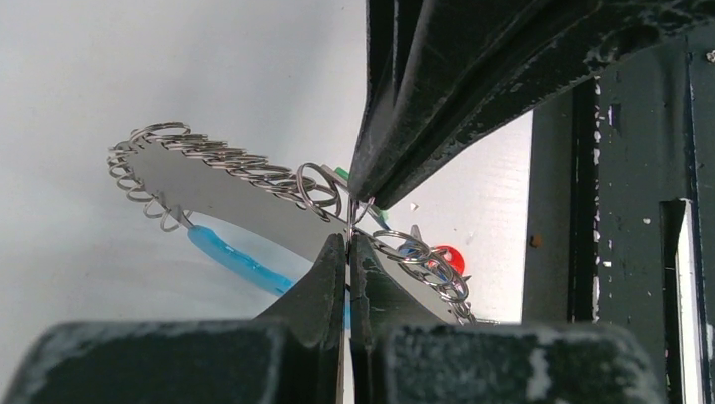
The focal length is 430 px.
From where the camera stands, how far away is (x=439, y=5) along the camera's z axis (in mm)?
73

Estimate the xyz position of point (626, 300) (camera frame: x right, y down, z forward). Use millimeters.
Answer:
(156, 57, 251)

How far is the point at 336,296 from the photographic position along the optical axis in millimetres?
92

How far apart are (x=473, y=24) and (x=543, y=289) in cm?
23.0

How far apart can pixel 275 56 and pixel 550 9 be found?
0.820 ft

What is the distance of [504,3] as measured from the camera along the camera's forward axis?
69 mm

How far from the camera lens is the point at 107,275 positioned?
0.256m

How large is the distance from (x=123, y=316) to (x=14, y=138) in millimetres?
143

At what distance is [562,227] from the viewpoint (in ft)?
0.911

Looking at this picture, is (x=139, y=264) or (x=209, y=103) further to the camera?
(x=209, y=103)

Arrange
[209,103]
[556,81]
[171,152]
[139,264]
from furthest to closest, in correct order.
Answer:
[209,103], [139,264], [171,152], [556,81]

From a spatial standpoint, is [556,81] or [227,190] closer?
[556,81]

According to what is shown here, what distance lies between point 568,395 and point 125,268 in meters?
0.275

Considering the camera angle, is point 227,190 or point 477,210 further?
point 477,210

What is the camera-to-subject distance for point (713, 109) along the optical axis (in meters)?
0.280

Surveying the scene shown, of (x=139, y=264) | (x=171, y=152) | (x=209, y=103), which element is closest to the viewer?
(x=171, y=152)

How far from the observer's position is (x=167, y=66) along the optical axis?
0.293m

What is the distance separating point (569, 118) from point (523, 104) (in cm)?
23.9

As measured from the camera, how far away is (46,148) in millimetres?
277

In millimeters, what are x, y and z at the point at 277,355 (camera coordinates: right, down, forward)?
(-6, 12, 34)

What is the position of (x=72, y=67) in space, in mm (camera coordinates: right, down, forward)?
(-197, -93, 293)

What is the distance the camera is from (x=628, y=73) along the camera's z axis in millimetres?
288
